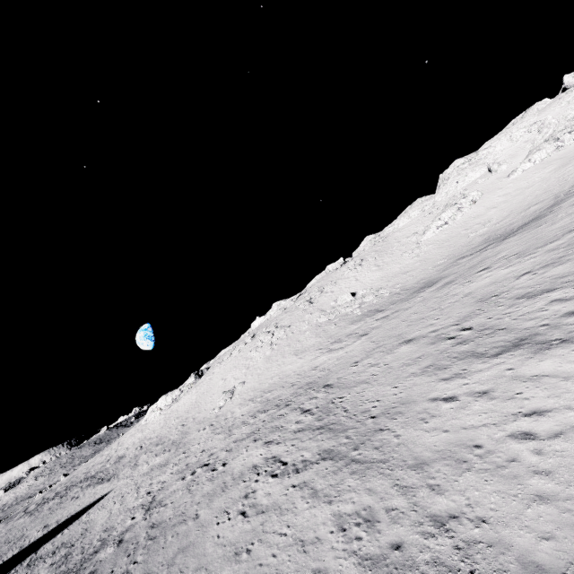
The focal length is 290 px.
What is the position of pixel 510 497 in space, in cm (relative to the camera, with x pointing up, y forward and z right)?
(-541, 738, 576)

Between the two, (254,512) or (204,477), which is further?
(204,477)

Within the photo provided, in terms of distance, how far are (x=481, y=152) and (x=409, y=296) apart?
49.7 m

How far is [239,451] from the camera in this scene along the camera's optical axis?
19688mm

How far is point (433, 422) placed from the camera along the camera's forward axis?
1141 centimetres

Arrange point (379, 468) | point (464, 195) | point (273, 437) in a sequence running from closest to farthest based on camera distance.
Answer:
point (379, 468) → point (273, 437) → point (464, 195)

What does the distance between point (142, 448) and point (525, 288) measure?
45652mm

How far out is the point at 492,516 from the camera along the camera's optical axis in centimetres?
720

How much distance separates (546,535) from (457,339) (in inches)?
429

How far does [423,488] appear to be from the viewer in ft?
29.5

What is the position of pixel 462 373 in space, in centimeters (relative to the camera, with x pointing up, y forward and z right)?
(-399, 1324, 809)

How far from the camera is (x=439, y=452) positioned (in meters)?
9.92

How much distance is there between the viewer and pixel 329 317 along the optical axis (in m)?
40.3

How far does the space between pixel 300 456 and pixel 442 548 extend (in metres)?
8.11

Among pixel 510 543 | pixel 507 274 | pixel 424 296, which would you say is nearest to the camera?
pixel 510 543

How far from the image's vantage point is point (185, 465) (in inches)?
966

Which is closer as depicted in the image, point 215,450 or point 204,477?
point 204,477

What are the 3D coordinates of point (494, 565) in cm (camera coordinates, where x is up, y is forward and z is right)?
(-610, 629, 455)

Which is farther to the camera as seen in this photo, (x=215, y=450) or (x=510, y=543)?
(x=215, y=450)

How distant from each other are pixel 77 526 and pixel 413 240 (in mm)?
55752

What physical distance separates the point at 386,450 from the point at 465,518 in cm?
403

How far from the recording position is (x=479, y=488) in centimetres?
803

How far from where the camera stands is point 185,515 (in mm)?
15430
